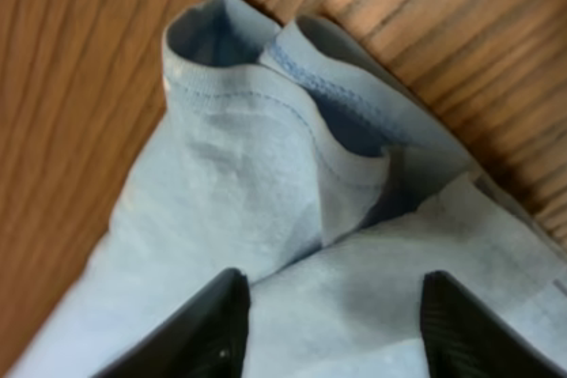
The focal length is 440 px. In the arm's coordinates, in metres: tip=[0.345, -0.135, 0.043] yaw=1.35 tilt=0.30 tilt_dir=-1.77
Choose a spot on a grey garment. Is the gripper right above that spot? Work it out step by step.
Grey garment: pixel (297, 152)
Where the gripper would land: (367, 212)
Gap right in the picture ≈ -0.022 m
Gap up in the picture ≈ 0.012 m
Picture right, in the arm's axes = (cos(yaw), sin(yaw)) = (cos(1.35), sin(1.35)) = (0.219, 0.976)
Picture up, in the arm's axes = (-sin(yaw), cos(yaw)) = (-0.976, 0.219)
Move = gap right * picture right + gap up * picture up = -0.022 * (0.219, 0.976) + 0.012 * (-0.976, 0.219) = (-0.017, -0.019) m
Goal = tip + move = (0.345, -0.135) + (-0.017, -0.019) = (0.328, -0.154) m
Distance to move = sqrt((-0.017)^2 + (-0.019)^2) = 0.025 m
Lined up (within 0.02 m)? 0.025 >= 0.02, so no
